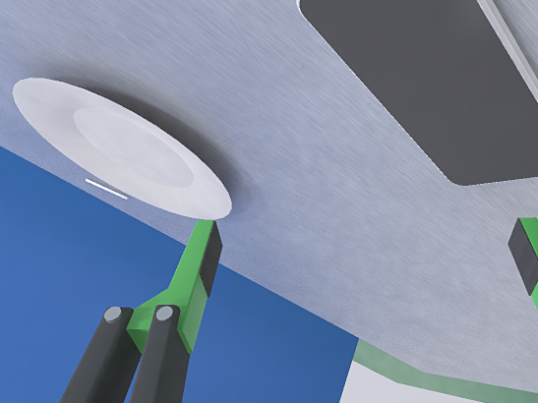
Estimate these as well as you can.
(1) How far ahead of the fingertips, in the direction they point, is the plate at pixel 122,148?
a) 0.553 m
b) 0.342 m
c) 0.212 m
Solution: c) 0.212 m
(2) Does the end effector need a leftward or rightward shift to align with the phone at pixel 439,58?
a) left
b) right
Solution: b) right
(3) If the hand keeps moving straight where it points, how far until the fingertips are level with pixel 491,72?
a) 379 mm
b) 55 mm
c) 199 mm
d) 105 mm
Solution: b) 55 mm
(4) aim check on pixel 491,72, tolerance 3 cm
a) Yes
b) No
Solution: b) No
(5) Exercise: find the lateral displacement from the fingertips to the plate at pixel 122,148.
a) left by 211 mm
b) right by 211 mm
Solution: a) left by 211 mm
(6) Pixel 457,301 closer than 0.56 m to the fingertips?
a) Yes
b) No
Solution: a) Yes
